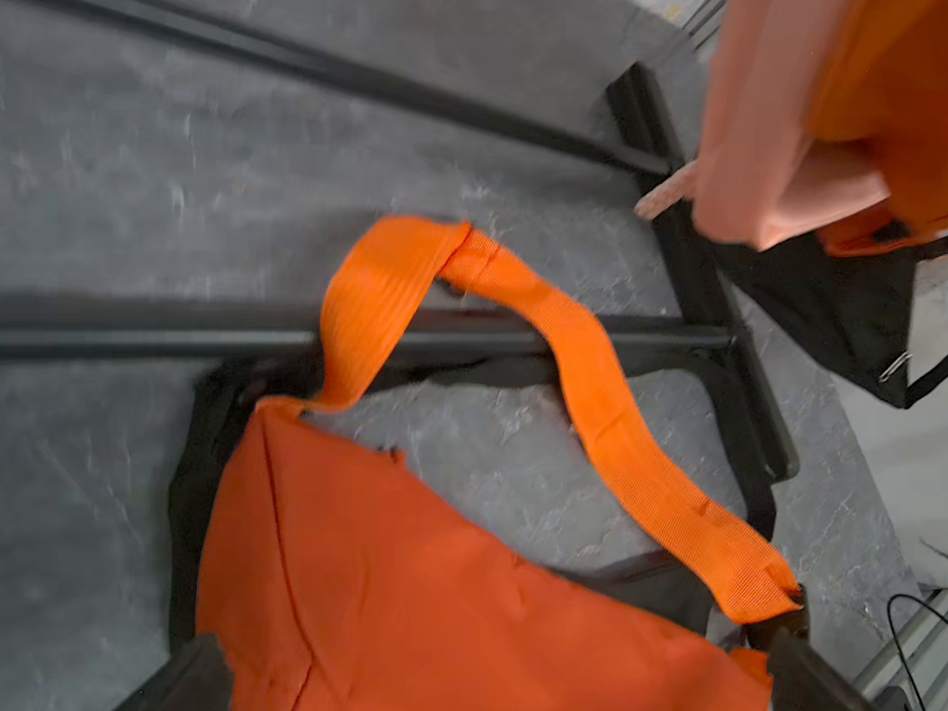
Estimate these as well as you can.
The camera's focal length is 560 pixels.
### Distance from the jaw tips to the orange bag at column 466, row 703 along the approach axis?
roughly 8.1 cm

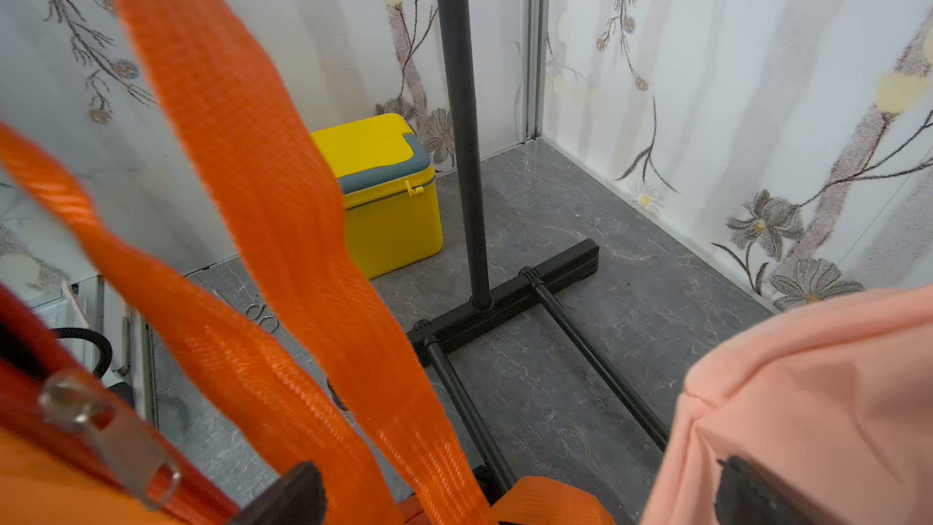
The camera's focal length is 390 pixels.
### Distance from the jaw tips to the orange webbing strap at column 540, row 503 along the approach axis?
roughly 16.2 cm

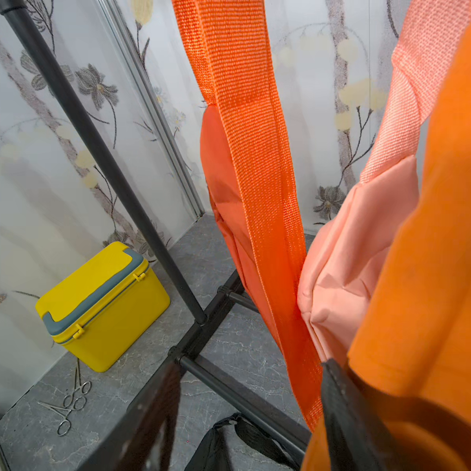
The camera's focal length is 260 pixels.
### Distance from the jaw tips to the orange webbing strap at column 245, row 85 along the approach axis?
roughly 9.2 cm

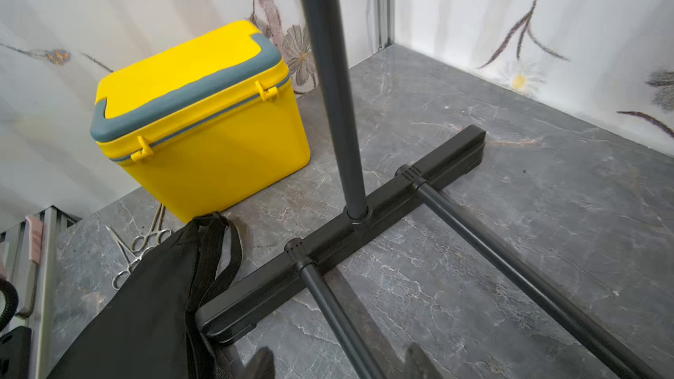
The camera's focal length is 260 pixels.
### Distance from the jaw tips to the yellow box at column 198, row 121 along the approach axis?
roughly 23.7 cm

